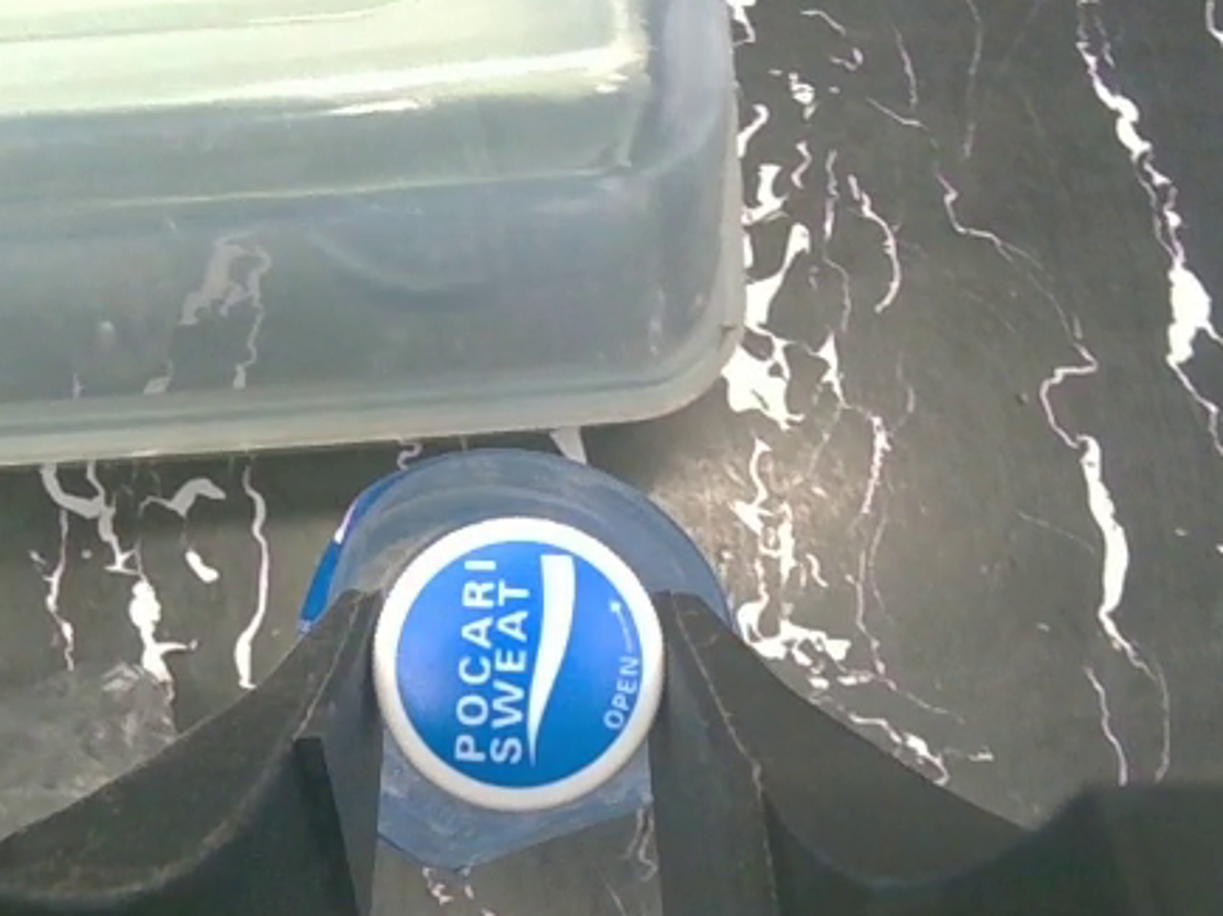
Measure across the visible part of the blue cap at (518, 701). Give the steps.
Actual span ~ 3.0 cm
Edges: (518, 520), (518, 810)
Apparent span = 810 - 520 = 290 px
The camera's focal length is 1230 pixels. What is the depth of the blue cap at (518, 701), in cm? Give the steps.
Distance from the camera = focal length * actual span / apparent span = 1230 * 3.0 / 290 = 12.7 cm
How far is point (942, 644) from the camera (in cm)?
33.5
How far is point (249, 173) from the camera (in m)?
0.156
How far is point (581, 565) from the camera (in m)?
0.128
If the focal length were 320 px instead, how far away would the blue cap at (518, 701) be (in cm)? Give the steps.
Distance from the camera = focal length * actual span / apparent span = 320 * 3.0 / 290 = 3.3 cm
